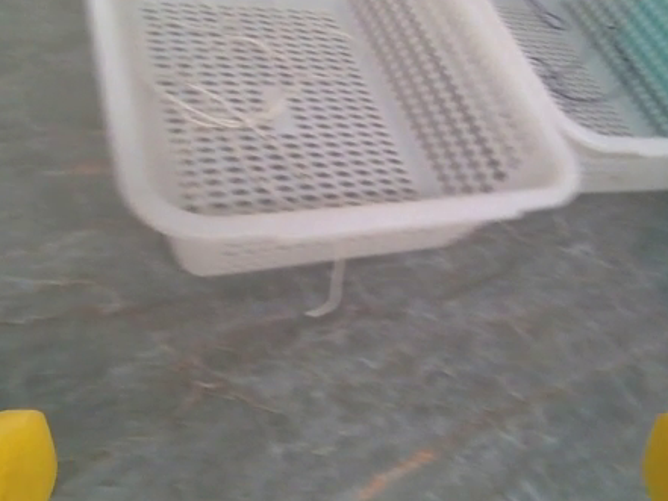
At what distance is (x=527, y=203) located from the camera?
0.32m

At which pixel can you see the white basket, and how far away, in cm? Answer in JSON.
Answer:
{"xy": [362, 220], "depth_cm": 28.4}

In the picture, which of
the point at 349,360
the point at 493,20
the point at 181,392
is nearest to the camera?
the point at 181,392

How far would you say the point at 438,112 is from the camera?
444mm

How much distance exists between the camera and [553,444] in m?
0.37

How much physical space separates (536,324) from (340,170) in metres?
0.18

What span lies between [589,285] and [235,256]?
0.28 metres

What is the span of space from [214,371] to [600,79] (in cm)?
50.5

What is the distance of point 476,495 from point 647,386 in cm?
16.4

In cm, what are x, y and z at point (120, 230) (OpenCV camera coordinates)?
(-13.0, -1.2, 36.3)

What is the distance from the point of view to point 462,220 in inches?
11.98

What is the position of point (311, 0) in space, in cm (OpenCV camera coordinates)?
(-2.1, -22.9, 53.4)

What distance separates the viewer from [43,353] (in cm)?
31.1

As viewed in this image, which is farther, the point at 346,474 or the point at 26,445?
the point at 346,474

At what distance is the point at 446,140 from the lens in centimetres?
43.6

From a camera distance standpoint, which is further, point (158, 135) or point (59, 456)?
point (158, 135)

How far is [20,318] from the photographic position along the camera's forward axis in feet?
1.04

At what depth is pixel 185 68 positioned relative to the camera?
0.45m
